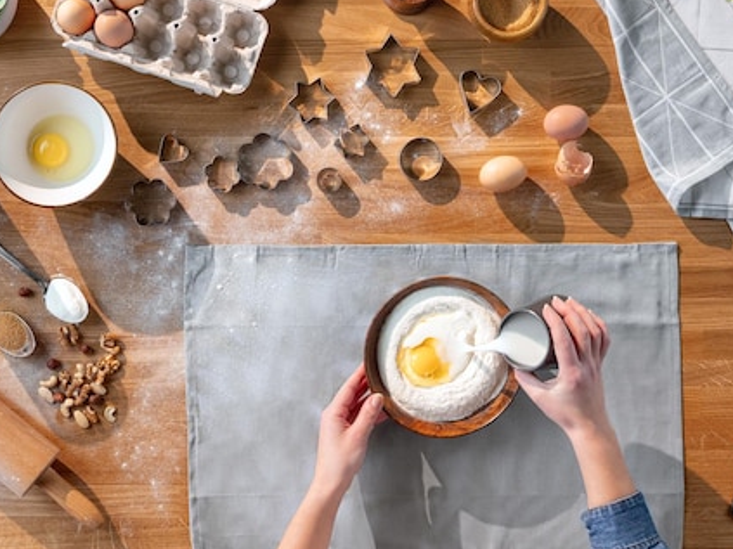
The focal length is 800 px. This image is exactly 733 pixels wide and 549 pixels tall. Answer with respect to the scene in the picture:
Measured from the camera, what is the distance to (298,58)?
1.20m

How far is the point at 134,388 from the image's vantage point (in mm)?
1208

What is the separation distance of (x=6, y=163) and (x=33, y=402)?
1.15ft

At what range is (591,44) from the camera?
119cm

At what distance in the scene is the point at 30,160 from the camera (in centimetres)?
118

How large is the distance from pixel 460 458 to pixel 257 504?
0.31 metres

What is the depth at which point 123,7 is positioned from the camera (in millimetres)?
1134

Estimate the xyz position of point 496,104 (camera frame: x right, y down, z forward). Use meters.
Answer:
(0.20, -0.26, 1.19)

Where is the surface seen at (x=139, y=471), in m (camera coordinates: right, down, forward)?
(-0.33, 0.29, 1.20)

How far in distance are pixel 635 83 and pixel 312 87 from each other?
1.58ft

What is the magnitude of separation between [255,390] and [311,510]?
0.20 meters

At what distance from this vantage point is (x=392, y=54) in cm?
120

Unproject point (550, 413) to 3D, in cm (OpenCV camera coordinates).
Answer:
(24, 18, 105)

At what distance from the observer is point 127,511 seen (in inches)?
47.3

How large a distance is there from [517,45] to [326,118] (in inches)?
12.1

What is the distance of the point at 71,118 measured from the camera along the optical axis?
118cm

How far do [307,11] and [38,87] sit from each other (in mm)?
397

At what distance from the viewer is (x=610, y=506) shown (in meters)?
1.04
